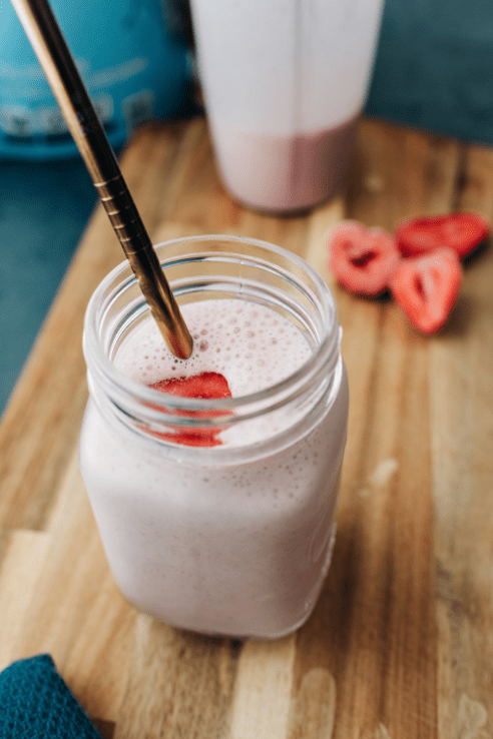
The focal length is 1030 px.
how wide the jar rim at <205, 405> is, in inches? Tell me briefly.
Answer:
The real-world width of the jar rim at <205, 405> is close to 2.6 inches.
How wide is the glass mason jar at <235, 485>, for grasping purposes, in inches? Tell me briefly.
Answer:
To fit around the glass mason jar at <235, 485>, the fingers should spread 2.8 inches.
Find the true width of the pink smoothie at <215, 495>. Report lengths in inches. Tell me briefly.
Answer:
From the image, the width of the pink smoothie at <215, 495> is estimated at 2.7 inches.
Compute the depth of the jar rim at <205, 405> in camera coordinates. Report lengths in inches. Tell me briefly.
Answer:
The jar rim at <205, 405> lies at roughly 9.9 inches from the camera.
